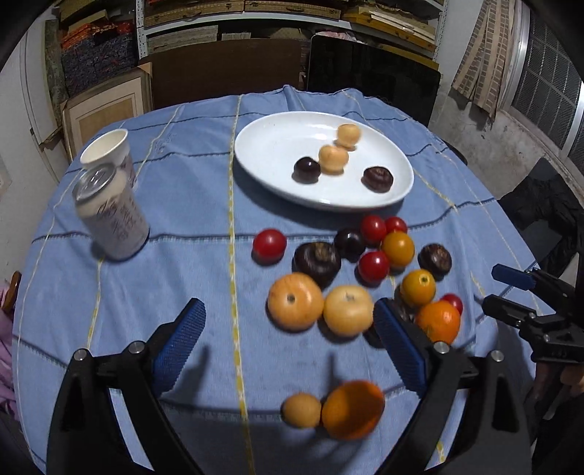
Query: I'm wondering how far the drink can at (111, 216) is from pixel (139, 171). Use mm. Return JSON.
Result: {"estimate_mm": 174}
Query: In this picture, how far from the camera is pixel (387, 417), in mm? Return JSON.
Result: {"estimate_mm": 128}
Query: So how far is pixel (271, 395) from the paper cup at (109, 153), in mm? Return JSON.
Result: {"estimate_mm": 295}
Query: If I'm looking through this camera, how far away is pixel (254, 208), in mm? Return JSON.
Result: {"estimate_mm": 250}
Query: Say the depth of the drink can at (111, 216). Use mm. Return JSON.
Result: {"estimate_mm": 154}
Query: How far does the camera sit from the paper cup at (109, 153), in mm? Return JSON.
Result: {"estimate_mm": 183}
